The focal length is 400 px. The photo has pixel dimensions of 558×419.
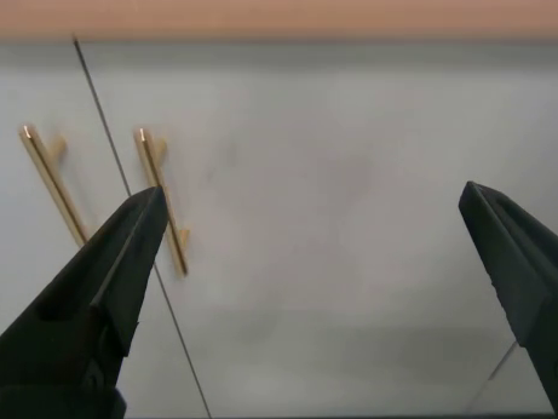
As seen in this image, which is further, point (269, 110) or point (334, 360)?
point (334, 360)

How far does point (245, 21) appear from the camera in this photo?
22.1 centimetres

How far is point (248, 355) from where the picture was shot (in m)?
0.510

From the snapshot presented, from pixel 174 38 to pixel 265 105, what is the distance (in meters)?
0.067

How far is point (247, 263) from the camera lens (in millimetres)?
376

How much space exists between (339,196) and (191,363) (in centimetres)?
34.9

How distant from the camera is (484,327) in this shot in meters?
0.446

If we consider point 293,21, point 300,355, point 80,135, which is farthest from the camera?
point 300,355

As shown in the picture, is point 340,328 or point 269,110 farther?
point 340,328

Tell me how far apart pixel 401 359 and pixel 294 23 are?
0.444 meters

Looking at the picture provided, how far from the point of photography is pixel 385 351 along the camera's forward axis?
1.620ft

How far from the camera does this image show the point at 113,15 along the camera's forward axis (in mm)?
220

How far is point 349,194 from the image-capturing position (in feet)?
1.023

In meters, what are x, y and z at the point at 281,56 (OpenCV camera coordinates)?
(0.002, -0.091, 0.236)

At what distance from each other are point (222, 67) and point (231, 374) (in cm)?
44.7

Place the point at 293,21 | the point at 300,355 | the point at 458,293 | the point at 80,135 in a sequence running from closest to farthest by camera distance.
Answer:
the point at 293,21, the point at 80,135, the point at 458,293, the point at 300,355

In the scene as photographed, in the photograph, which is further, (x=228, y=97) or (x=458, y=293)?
(x=458, y=293)

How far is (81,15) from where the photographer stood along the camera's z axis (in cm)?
22.2

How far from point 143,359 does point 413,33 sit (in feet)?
1.626

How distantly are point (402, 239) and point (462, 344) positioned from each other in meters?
0.225

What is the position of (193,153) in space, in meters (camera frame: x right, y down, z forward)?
(-0.062, -0.041, 0.287)

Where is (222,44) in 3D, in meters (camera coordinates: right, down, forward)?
(-0.033, -0.097, 0.232)

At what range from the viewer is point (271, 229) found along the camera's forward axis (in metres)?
0.343
